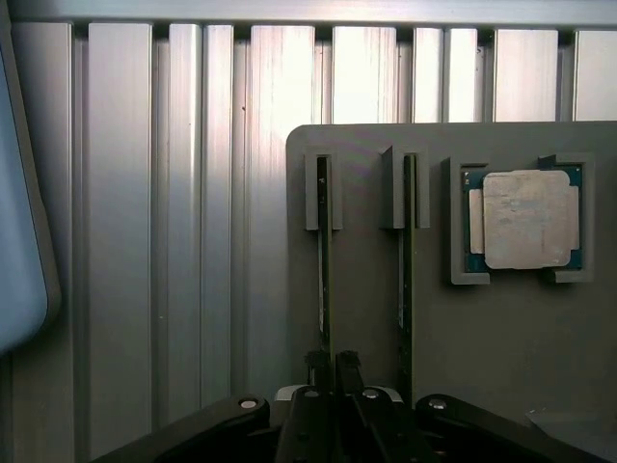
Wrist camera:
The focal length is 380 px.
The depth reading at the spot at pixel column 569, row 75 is 18.7 centimeters.
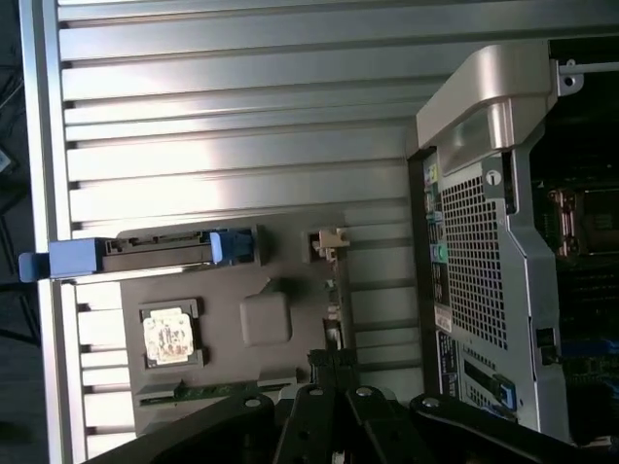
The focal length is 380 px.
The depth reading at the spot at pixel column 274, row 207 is 37.4 centimeters.
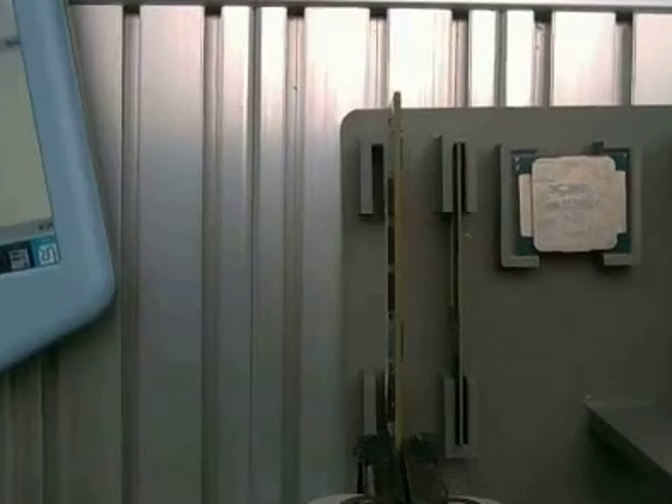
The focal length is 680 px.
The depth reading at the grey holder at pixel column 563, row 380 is 32.2 centimeters.
